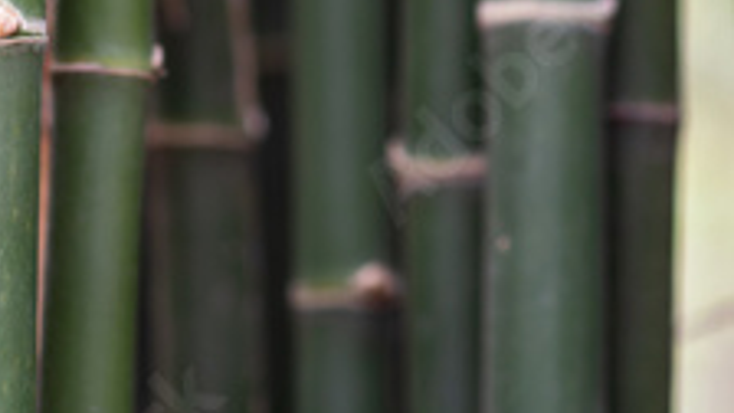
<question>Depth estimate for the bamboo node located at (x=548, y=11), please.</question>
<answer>Somewhere near 1.225 m.</answer>
